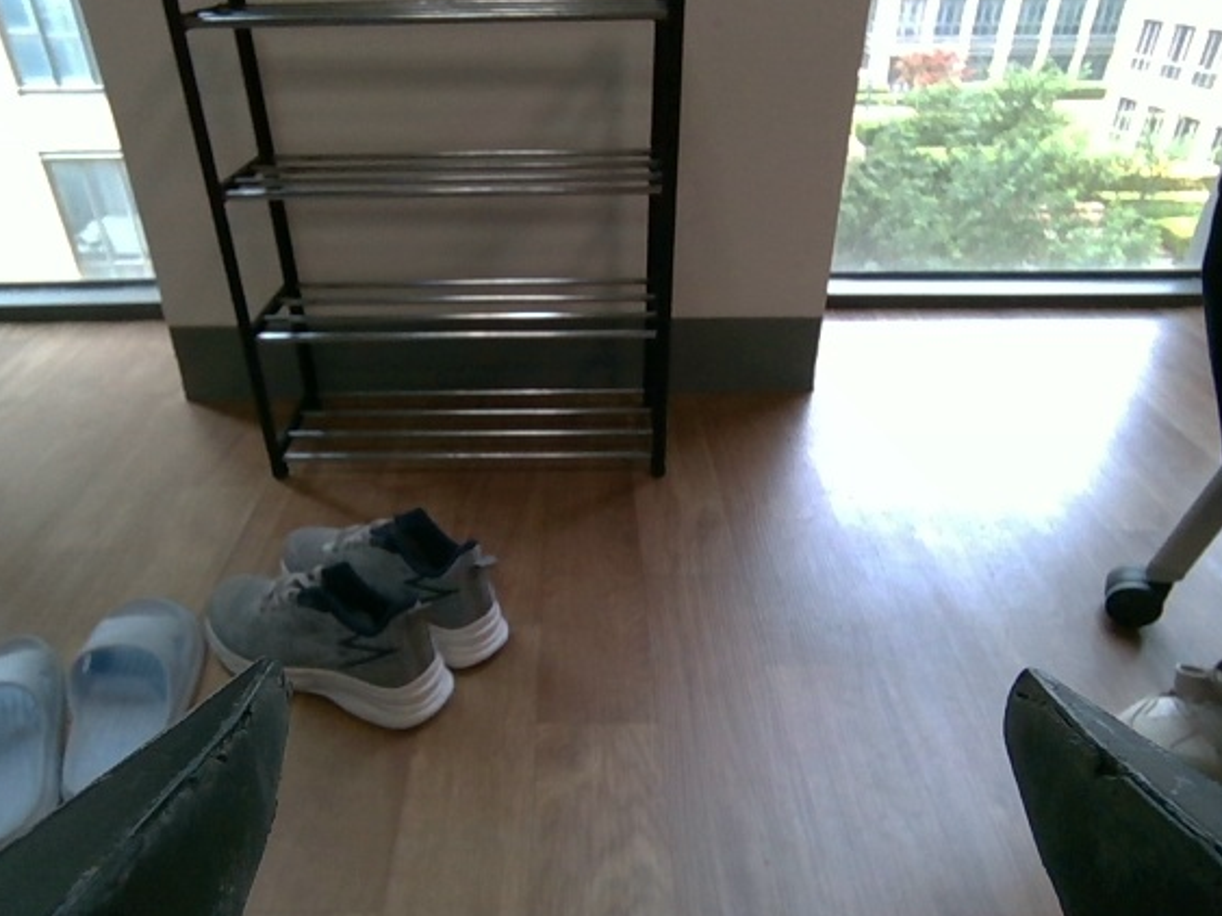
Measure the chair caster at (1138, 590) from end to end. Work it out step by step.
Actual size: about 5.9 cm
Endpoints: (1138, 567), (1138, 626)
Size in the image = 626 - 567 = 59 px
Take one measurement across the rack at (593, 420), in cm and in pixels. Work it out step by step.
Actual size: about 51.9 cm
Endpoints: (213, 221), (673, 221)
Size in the image = 673 - 213 = 460 px
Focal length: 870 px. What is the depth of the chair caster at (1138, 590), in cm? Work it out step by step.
Distance = focal length * actual size / size in the image = 870 * 5.9 / 59 = 87.0 cm
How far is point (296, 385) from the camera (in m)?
1.277
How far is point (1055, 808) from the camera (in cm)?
8.9
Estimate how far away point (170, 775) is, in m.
0.076
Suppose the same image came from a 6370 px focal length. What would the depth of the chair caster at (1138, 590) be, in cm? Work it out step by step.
Distance = focal length * actual size / size in the image = 6370 * 5.9 / 59 = 637.0 cm
